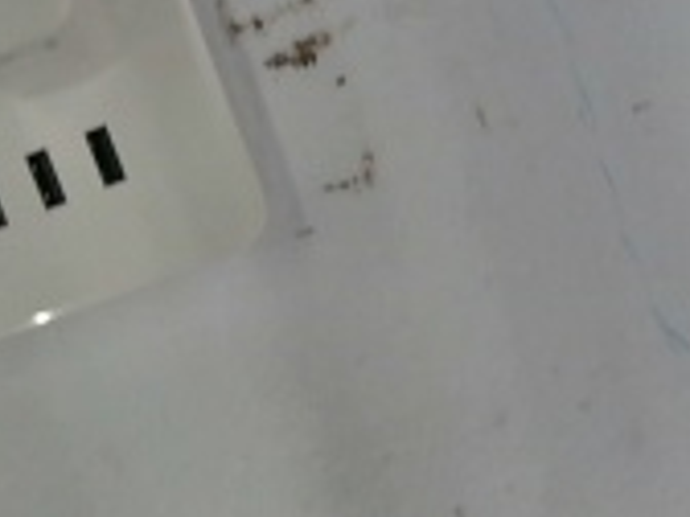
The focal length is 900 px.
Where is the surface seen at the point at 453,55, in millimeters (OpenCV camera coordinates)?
(26, -49, 225)

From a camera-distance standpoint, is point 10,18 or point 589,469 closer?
point 10,18

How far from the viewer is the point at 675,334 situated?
0.237 meters

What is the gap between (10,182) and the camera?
0.189 meters

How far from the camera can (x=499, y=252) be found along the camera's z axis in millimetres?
231

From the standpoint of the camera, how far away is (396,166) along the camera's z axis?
0.741ft

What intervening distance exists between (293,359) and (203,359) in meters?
0.023

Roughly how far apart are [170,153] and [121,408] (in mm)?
72

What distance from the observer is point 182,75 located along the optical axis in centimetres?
19.1

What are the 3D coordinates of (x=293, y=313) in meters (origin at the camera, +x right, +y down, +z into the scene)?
(-0.013, 0.014, 0.227)

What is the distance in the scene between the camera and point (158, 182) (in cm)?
19.2

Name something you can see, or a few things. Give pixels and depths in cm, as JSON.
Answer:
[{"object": "white table cover", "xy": [445, 510], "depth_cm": 23.5}]

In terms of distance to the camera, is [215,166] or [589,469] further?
[589,469]

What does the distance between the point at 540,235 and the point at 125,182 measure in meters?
0.104

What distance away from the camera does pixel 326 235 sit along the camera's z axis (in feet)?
0.741

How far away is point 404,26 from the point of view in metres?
0.223

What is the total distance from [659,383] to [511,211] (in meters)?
0.060
